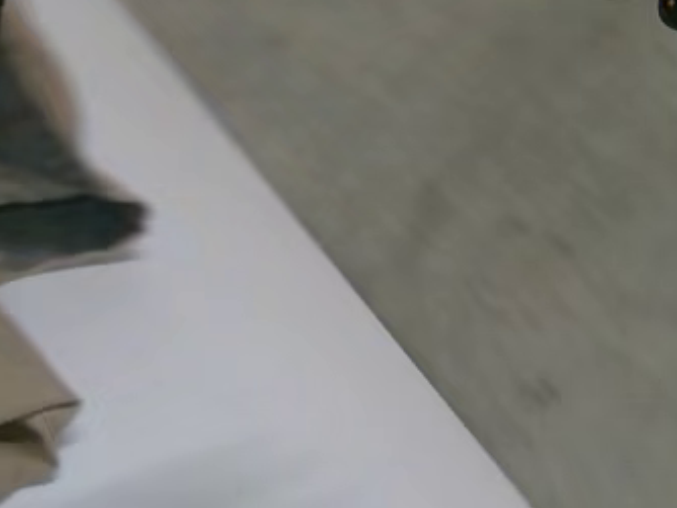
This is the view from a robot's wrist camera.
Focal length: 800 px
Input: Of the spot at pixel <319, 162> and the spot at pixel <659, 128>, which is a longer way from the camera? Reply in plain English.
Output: The spot at pixel <319, 162> sits farther back.
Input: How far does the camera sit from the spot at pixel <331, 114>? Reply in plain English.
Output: The spot at pixel <331, 114> sits about 74.3 centimeters away.
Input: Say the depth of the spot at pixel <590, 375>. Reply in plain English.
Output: The camera is 64.0 centimeters from the spot at pixel <590, 375>.
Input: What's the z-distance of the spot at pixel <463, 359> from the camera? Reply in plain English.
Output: 69.2 centimeters, roughly.
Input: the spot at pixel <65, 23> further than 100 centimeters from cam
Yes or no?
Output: no
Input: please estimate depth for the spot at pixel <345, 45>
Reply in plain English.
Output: 73.3 centimeters, roughly.
